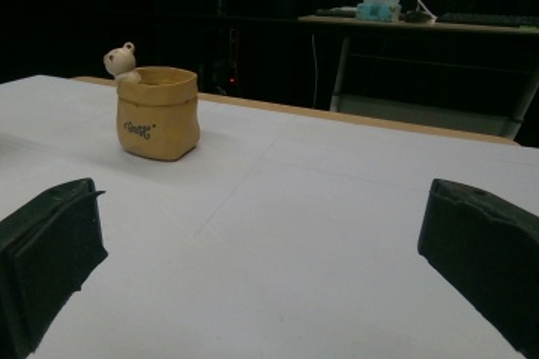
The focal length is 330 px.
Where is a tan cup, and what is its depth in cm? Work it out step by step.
Position in the image: (158, 126)
Endpoints: (117, 113), (195, 113)
Apparent span = 195 − 117 = 78 px
Physical span ≈ 7.6 cm
Depth = focal length × physical span / apparent span = 330 × 7.6 / 78 = 32.2 cm
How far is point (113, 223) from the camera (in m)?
0.241
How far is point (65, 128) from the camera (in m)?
0.396
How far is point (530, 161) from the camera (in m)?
0.340
